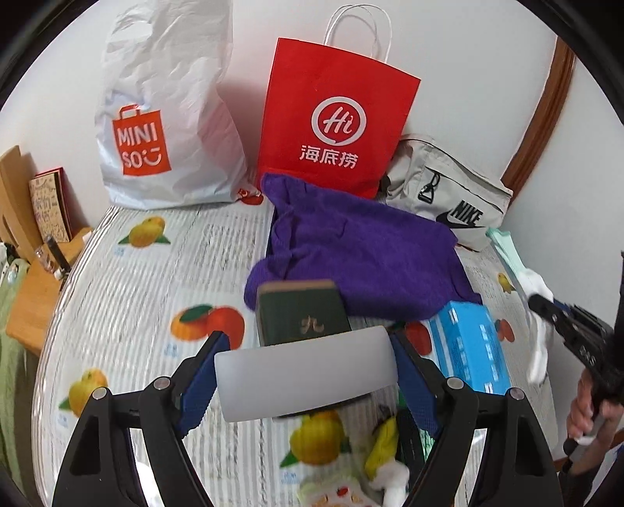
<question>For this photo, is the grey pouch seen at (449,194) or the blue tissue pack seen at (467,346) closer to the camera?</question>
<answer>the blue tissue pack</answer>
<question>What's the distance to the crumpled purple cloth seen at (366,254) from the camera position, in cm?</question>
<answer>35.8 cm</answer>
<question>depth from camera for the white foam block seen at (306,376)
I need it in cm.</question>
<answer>9.1 cm</answer>
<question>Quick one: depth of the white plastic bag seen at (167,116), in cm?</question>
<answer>19.8 cm</answer>
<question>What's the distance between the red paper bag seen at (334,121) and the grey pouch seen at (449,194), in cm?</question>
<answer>26.2 cm</answer>
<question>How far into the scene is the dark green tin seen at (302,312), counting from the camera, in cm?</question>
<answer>20.8 cm</answer>
